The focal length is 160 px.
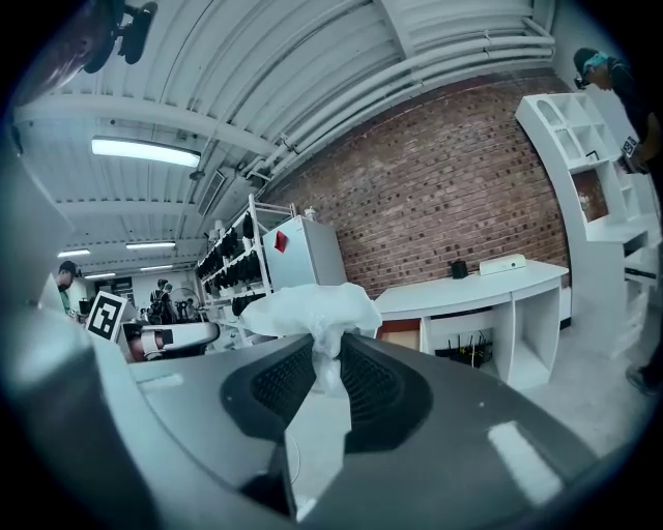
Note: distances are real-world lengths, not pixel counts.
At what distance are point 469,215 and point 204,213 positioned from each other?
12.474 ft

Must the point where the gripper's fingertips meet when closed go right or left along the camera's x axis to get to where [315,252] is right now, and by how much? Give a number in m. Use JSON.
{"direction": "left", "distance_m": 0.134}

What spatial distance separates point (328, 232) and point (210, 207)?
2399mm

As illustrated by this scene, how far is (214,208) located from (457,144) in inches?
138.43

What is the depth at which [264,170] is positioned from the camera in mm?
1893

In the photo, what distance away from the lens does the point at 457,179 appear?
1034mm

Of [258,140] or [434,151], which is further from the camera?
[258,140]

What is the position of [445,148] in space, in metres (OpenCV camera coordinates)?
(1.002, -0.980, 1.036)

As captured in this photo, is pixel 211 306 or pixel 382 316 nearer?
pixel 382 316

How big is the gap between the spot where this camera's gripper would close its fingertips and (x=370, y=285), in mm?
1517

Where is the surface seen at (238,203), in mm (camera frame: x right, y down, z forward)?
(-1660, -979, 2439)

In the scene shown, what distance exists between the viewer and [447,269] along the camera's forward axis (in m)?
1.157

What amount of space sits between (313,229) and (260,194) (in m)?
1.570

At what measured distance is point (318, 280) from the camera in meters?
1.193

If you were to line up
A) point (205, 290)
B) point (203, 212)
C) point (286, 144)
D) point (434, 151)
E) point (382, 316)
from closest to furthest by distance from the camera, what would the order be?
point (382, 316) → point (434, 151) → point (286, 144) → point (203, 212) → point (205, 290)

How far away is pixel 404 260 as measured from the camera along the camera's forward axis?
135.6 cm

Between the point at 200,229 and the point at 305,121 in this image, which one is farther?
the point at 200,229

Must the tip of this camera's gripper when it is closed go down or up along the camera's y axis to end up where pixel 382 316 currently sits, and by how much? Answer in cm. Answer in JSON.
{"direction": "down", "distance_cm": 31.1}

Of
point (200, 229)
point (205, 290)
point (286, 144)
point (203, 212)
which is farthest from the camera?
point (200, 229)

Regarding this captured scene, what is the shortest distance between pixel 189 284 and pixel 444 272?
7.573 m

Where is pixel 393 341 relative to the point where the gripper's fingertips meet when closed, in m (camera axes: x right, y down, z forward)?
(0.401, 0.487, 0.815)

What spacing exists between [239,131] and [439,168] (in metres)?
2.183

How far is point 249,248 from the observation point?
5.272 feet

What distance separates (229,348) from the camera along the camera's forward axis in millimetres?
2147

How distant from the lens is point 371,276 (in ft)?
5.076

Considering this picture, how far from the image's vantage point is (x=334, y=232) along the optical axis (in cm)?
163.1

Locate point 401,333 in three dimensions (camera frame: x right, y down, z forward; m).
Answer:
(0.456, 0.501, 0.937)
